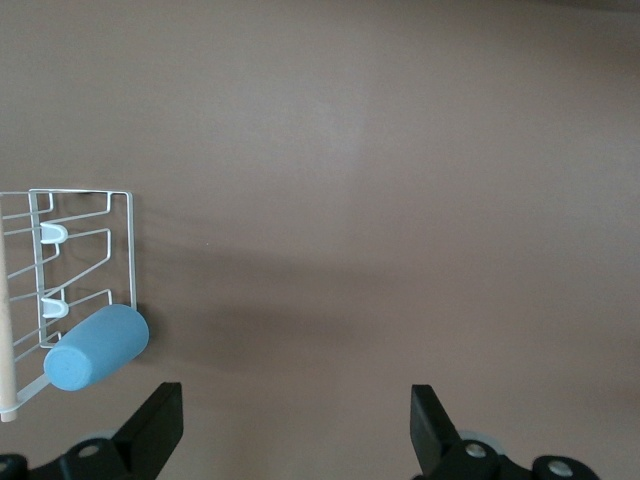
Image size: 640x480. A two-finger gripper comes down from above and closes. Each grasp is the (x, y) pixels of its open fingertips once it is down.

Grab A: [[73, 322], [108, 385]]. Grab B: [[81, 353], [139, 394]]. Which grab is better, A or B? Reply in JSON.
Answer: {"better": "A", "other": "finger_hits_object"}

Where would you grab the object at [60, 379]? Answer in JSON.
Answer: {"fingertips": [[78, 320], [92, 387]]}

